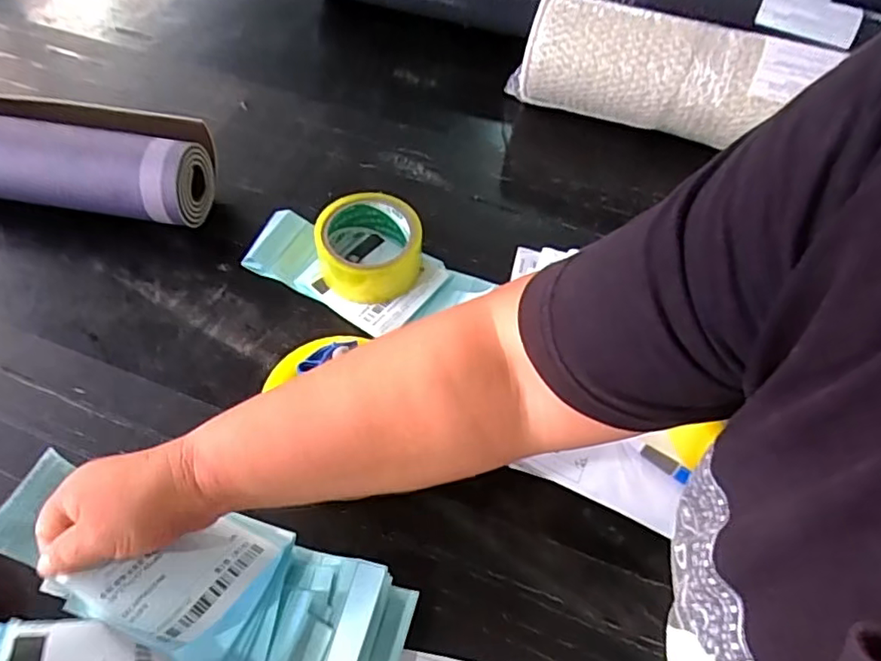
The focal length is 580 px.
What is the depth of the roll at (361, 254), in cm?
54.8
